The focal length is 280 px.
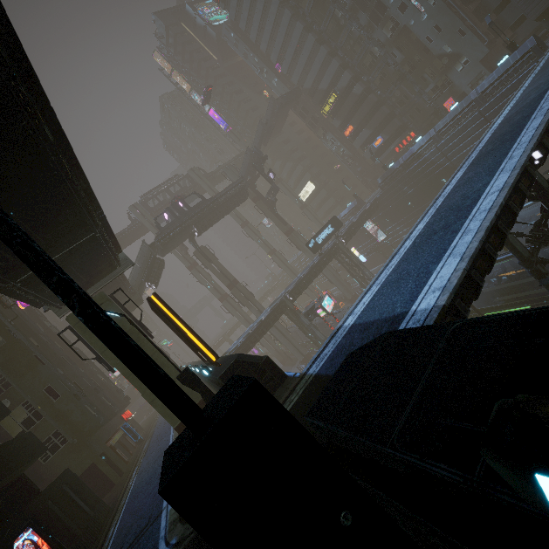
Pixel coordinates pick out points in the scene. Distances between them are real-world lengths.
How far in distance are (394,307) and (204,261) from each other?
138ft

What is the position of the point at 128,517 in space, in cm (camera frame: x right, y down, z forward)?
(-653, 1088, 1252)

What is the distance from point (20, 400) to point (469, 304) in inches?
1159

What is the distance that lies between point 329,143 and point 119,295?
53103 millimetres

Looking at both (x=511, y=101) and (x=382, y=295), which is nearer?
(x=382, y=295)

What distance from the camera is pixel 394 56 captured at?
45747 mm

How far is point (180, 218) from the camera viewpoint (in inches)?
1650

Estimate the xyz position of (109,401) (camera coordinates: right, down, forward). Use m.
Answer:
(-16.49, 12.67, 27.95)

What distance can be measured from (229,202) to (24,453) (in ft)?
128

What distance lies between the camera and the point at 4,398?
20.9m

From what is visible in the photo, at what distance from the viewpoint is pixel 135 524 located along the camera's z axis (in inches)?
432

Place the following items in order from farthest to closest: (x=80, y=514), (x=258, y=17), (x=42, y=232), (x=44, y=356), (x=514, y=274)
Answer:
(x=258, y=17)
(x=44, y=356)
(x=514, y=274)
(x=80, y=514)
(x=42, y=232)

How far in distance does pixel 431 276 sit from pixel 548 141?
11.2m

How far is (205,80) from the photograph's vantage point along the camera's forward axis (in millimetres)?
76012

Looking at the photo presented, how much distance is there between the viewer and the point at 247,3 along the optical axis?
52.7m

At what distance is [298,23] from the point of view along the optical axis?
49.1 meters

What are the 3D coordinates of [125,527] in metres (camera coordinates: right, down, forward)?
(-6.27, 10.64, 11.73)

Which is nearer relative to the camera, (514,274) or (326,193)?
(514,274)

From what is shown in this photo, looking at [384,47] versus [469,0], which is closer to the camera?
[469,0]

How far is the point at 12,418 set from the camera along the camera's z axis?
20.8 metres

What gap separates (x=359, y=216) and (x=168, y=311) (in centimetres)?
4222

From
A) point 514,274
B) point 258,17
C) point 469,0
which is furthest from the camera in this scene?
point 258,17

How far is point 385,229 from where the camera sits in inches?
2119
